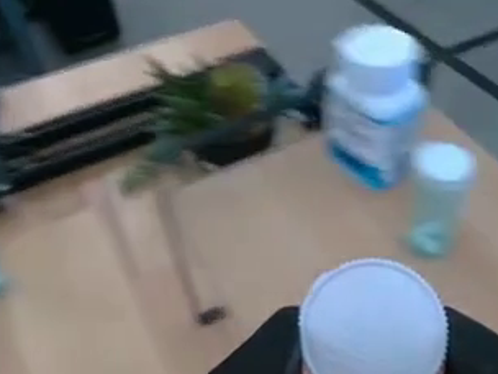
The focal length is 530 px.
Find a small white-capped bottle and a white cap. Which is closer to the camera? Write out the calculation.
Small white-capped bottle: pixel (375, 92), depth ≈ 27.9 cm
White cap: pixel (372, 320), depth ≈ 9.2 cm
Comparison: 9.2 < 27.9
Answer: white cap
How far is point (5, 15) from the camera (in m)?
1.511
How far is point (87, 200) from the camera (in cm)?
52.9
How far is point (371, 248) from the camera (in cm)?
29.6
